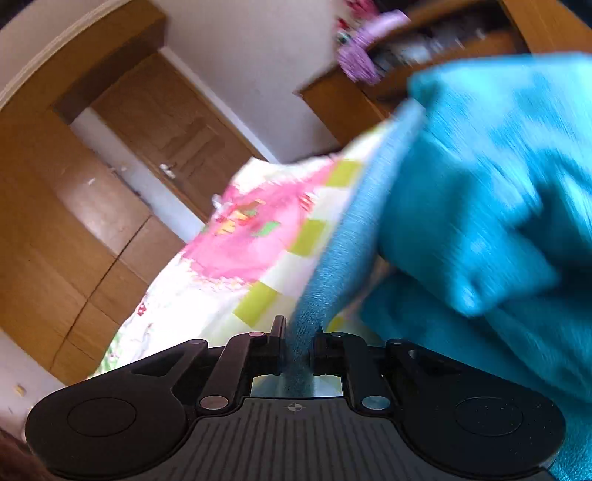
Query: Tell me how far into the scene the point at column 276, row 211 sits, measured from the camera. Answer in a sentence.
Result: The camera sees the point at column 276, row 211 at a depth of 0.435 meters.
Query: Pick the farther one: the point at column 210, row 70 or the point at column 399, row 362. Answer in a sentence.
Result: For the point at column 210, row 70 versus the point at column 399, row 362, the deeper object is the point at column 210, row 70.
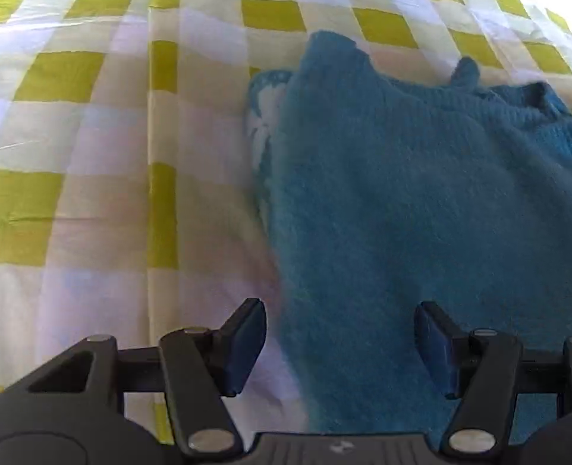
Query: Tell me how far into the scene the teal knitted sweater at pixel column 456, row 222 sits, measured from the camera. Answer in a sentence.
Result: The camera sees the teal knitted sweater at pixel column 456, row 222 at a depth of 0.174 meters.
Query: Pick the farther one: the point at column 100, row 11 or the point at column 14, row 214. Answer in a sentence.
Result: For the point at column 100, row 11 versus the point at column 14, row 214, the deeper object is the point at column 100, row 11.
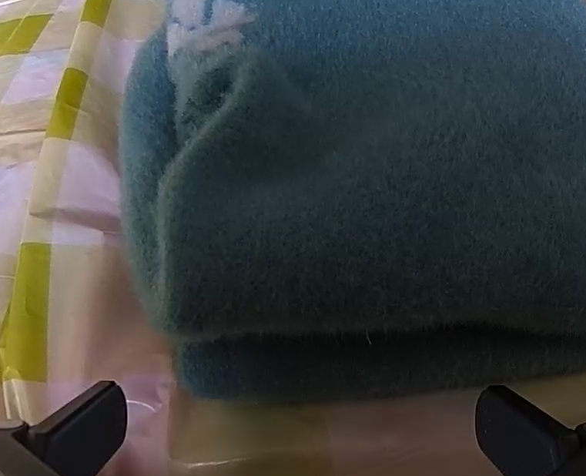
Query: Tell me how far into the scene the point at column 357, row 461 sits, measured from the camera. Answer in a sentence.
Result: The camera sees the point at column 357, row 461 at a depth of 0.175 meters.
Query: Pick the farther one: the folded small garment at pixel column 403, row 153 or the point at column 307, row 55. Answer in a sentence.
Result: For the folded small garment at pixel column 403, row 153 versus the point at column 307, row 55, the deeper object is the point at column 307, row 55.
